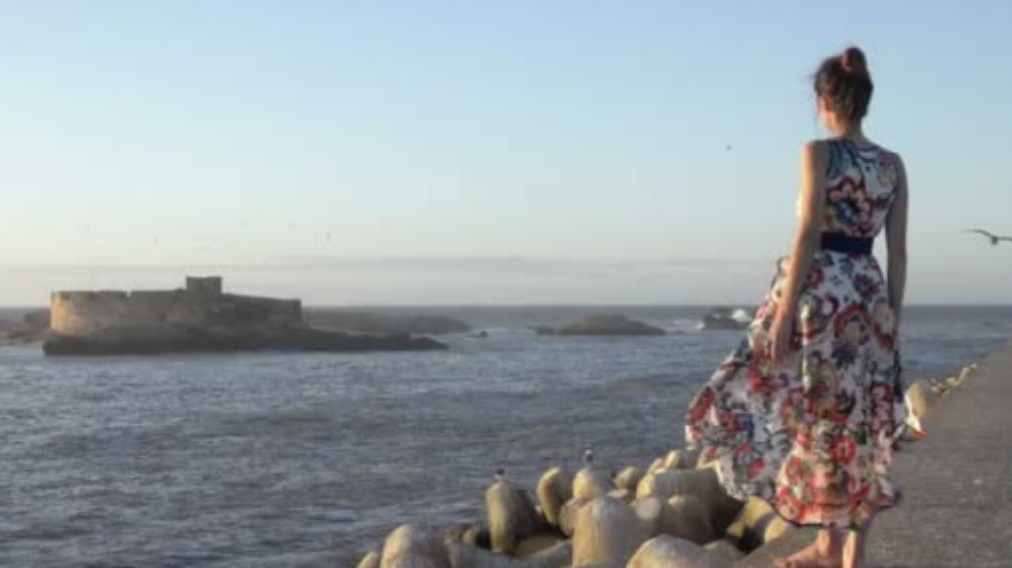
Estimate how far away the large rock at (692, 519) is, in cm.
799.2
